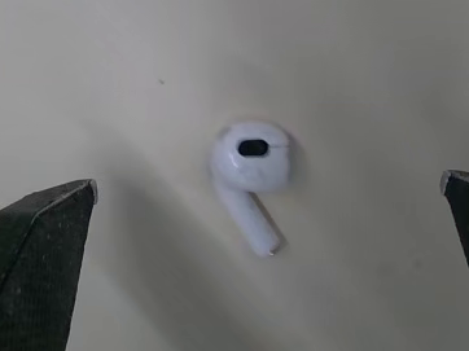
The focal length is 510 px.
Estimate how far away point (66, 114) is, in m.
0.119
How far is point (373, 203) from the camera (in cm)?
12.0
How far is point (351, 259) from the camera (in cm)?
12.3
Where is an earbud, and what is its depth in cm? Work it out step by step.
Location: (249, 156)
Edges: (250, 122), (250, 242)
Apparent span = 242 − 122 = 120 px
Actual span ≈ 2.9 cm
Distance = focal length × actual span / apparent span = 510 × 2.9 / 120 = 12.3 cm
